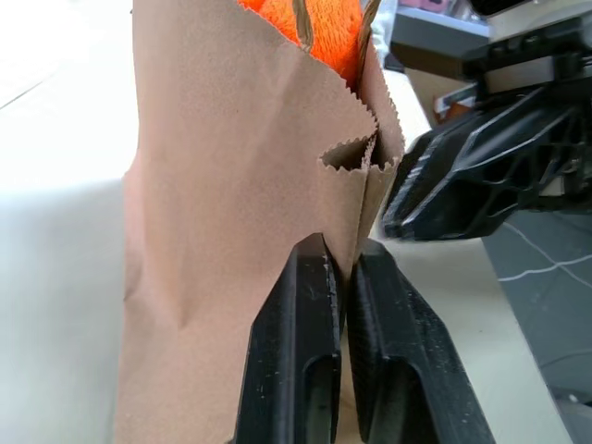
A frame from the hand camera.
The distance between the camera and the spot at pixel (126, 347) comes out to 0.162m.
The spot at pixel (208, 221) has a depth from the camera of 0.131m.
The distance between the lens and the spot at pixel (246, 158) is 0.106m.
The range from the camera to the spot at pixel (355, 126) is 0.078m.
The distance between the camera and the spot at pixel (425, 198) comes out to 0.080m.
